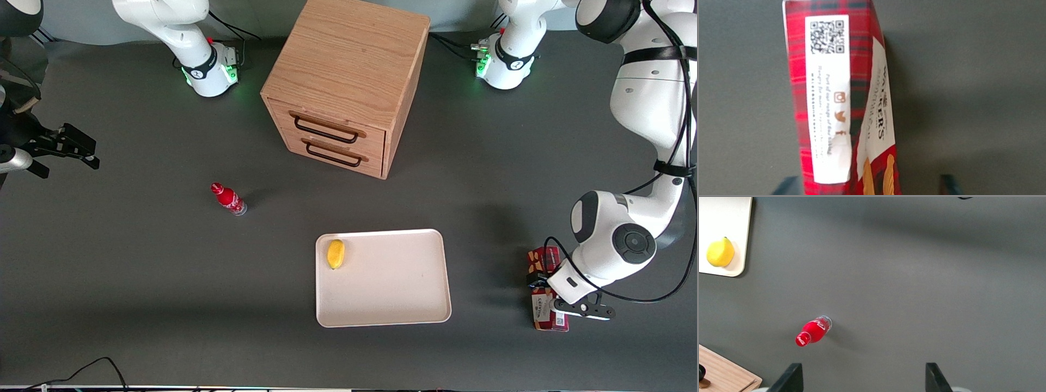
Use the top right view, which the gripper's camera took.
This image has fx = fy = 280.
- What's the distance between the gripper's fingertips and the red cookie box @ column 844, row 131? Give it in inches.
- 2.4 in
